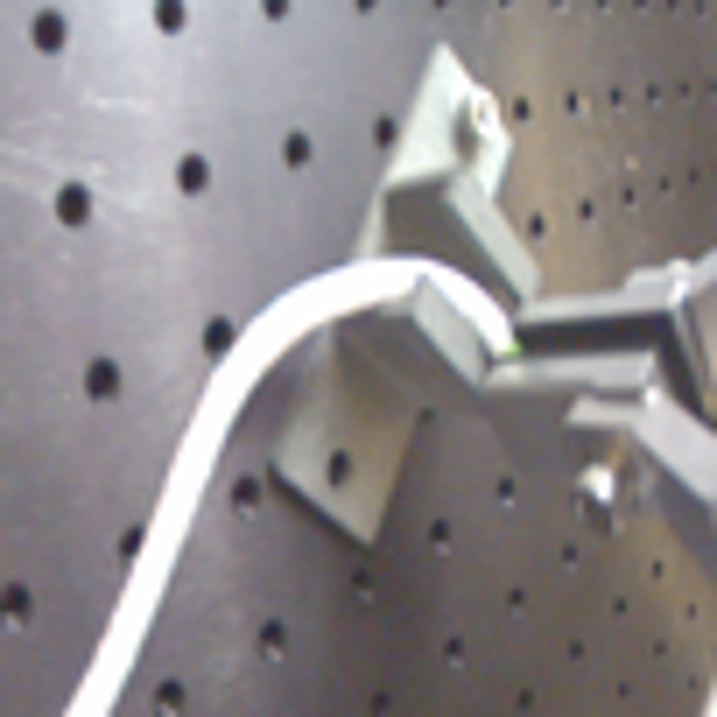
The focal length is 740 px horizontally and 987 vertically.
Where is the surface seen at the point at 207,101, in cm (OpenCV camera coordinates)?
(-3.0, -3.8, 14.1)

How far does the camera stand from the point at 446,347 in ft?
0.475

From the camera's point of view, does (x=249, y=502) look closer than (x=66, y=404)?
No

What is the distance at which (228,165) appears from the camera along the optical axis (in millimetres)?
144

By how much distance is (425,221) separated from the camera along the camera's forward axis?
154 mm

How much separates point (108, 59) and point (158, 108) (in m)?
0.012

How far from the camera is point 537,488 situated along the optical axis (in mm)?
204

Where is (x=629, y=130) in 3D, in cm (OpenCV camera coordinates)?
(8.9, -5.7, 22.9)

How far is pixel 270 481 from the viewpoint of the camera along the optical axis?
152 mm

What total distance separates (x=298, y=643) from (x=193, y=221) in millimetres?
71

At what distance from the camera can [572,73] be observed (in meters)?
0.211

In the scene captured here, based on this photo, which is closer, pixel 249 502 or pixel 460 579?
pixel 249 502

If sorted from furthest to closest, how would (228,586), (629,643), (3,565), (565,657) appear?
(629,643) > (565,657) > (228,586) > (3,565)

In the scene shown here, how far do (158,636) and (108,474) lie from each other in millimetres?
26

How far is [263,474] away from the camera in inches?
5.93

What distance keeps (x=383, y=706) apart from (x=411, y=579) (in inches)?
0.99

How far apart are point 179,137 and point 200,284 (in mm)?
22

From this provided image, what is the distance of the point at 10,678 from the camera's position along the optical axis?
0.390 feet

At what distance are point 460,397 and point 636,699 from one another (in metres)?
0.146

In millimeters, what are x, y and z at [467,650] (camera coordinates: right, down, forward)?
(29, 58, 188)

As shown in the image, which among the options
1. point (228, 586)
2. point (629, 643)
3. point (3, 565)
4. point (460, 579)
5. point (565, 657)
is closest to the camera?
point (3, 565)

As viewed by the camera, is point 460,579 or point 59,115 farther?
point 460,579

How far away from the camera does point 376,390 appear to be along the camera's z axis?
16.4 cm
